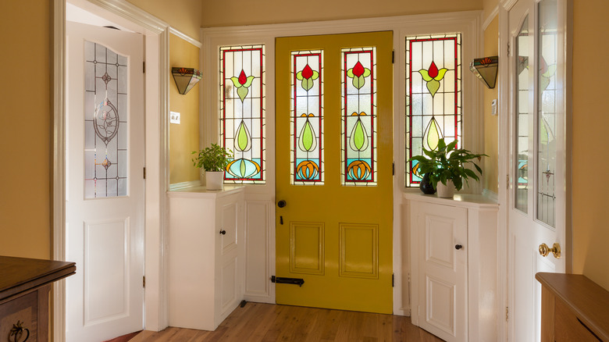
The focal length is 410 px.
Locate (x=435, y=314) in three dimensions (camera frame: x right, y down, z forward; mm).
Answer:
(964, 1057, 2992)

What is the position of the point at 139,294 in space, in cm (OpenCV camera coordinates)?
(-126, 94, 308)

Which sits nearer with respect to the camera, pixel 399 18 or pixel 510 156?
pixel 510 156

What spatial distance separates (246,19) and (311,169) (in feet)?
4.79

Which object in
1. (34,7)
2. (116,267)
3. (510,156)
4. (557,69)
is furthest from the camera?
(116,267)

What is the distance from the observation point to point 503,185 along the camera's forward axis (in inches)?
101

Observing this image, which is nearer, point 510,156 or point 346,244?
point 510,156

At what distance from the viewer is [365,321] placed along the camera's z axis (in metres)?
3.24

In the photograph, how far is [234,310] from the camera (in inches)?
137

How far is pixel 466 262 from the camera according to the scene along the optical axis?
273cm

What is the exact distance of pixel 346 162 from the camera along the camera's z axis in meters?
3.46

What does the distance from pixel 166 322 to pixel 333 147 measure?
75.8 inches

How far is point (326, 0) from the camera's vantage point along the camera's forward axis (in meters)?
3.46

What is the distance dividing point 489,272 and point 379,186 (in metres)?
1.08

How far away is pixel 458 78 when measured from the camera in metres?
3.26

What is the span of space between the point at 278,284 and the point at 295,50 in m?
2.06

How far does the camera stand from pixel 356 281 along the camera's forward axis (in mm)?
3455

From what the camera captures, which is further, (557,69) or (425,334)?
(425,334)

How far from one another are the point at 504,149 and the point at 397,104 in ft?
3.35

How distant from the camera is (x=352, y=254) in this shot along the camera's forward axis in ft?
11.3

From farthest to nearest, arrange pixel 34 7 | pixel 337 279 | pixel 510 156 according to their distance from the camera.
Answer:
pixel 337 279 > pixel 510 156 > pixel 34 7

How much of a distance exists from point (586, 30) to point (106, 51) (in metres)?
2.85

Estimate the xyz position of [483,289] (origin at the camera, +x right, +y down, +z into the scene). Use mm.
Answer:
(1176, 776, 2662)
